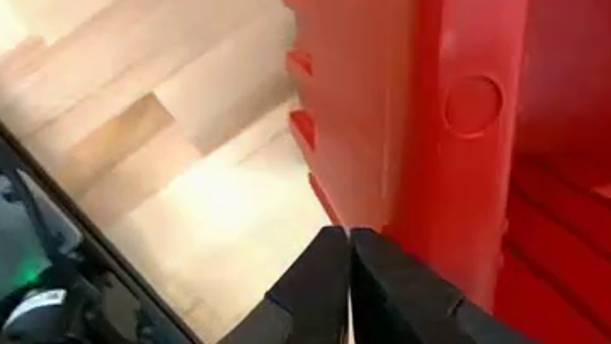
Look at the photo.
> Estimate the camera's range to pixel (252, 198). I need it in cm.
30.9
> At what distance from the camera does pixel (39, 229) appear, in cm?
26.8
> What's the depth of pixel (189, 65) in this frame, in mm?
277
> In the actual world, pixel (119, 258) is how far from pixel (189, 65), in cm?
11.4
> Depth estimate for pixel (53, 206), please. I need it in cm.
27.5
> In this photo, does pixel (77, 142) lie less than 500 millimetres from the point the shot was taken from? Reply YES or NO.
YES.
